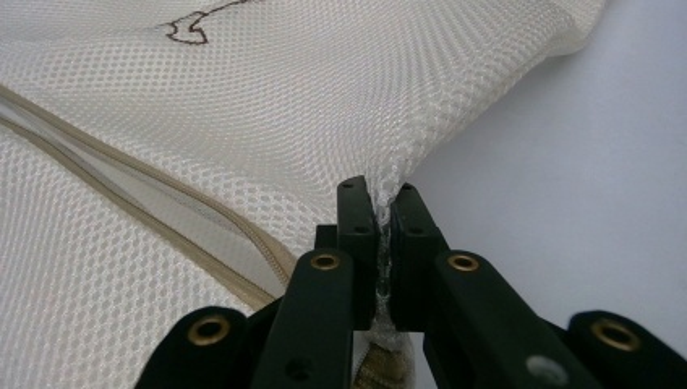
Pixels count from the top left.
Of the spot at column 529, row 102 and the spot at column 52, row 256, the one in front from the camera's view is the spot at column 52, row 256.
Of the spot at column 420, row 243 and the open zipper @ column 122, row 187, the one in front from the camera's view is the spot at column 420, row 243.
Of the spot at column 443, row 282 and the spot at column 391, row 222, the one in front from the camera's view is the spot at column 443, row 282.
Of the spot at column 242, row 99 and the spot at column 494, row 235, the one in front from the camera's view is the spot at column 494, row 235.
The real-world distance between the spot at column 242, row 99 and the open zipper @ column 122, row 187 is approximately eight centimetres.
